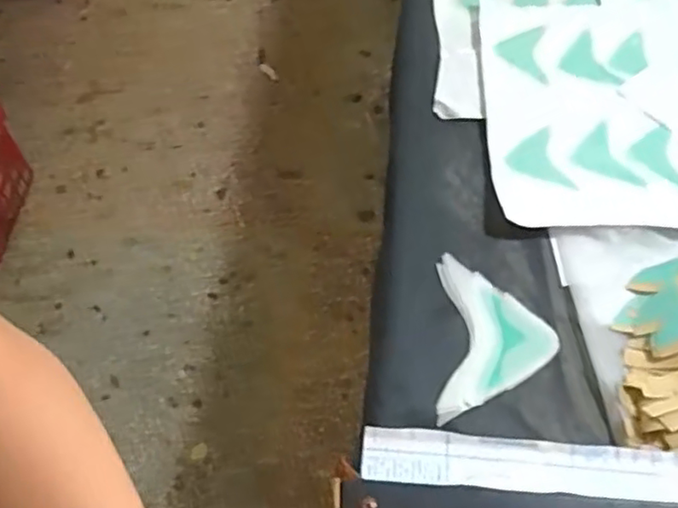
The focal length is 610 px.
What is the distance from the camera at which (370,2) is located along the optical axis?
6.986 feet

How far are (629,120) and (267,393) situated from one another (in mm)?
997

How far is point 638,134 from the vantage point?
2.642ft

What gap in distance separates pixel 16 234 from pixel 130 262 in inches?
14.30

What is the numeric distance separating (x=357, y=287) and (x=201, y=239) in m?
0.469

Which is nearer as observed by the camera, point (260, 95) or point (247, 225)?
point (247, 225)

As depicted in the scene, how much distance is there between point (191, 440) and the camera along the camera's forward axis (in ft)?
4.653

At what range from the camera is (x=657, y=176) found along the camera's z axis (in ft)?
2.536

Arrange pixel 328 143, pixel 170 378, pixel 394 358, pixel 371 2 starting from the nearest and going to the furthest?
pixel 394 358 → pixel 170 378 → pixel 328 143 → pixel 371 2

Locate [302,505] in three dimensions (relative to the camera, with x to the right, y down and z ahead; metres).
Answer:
(-0.079, 0.542, 1.326)

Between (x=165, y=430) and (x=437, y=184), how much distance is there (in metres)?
0.979

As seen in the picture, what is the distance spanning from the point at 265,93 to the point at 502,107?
1288mm

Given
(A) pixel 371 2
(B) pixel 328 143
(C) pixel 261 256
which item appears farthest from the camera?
(A) pixel 371 2

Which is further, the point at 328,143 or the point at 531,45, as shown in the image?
the point at 328,143

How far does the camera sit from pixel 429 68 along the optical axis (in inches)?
34.65

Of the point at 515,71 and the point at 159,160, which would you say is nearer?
the point at 515,71

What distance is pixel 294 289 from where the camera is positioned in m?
1.584

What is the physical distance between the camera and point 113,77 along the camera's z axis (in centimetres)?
206.0

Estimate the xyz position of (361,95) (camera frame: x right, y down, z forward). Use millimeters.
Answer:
(70, -500, 1930)

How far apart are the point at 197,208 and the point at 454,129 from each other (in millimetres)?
1094

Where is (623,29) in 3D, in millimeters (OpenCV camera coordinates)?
(413, -326, 891)

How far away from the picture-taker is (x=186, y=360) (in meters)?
1.518

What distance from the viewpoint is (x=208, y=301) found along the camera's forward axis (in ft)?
5.229
